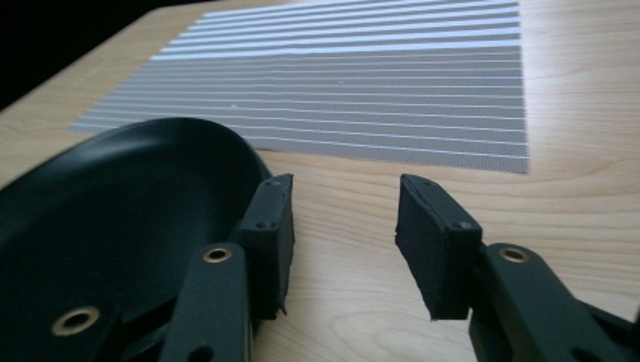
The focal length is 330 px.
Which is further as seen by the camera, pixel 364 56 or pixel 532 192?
pixel 364 56

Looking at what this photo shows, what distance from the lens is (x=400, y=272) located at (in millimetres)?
170

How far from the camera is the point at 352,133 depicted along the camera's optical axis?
252mm

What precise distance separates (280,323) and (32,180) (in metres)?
0.206

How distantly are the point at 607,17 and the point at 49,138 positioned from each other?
0.562m

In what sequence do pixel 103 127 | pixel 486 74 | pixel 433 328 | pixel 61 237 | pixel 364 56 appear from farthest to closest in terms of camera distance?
1. pixel 103 127
2. pixel 364 56
3. pixel 486 74
4. pixel 61 237
5. pixel 433 328

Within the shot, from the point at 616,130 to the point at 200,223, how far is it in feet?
0.859

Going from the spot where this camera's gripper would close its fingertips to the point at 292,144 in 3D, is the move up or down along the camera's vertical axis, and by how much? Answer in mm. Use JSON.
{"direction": "up", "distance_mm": 35}

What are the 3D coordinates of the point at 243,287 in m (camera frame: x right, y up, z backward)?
(-0.014, -0.020, -0.060)

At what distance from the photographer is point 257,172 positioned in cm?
19.2

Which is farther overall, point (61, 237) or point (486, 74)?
point (486, 74)

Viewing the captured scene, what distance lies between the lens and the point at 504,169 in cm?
19.7

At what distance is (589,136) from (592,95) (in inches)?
1.71

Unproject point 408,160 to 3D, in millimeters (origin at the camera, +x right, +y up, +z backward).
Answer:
(59, 13, -220)

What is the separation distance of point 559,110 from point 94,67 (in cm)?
57.8

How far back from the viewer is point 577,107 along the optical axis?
8.59 inches

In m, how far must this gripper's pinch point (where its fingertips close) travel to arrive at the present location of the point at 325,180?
0.113

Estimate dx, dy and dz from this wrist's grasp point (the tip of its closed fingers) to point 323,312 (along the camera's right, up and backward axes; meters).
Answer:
(-0.007, -0.060, -0.052)

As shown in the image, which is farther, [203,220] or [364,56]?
[364,56]

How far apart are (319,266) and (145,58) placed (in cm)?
43.5

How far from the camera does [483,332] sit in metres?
0.070

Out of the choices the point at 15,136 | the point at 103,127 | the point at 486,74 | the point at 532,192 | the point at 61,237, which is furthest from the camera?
the point at 15,136

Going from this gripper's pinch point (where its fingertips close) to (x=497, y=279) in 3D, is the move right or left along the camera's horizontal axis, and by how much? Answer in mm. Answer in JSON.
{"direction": "right", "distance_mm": 26}

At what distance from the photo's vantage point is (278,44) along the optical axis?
15.38 inches

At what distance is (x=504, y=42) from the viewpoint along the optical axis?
0.288m

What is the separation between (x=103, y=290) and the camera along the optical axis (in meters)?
0.190

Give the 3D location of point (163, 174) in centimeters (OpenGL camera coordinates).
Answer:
(-10.9, 0.5, -23.0)
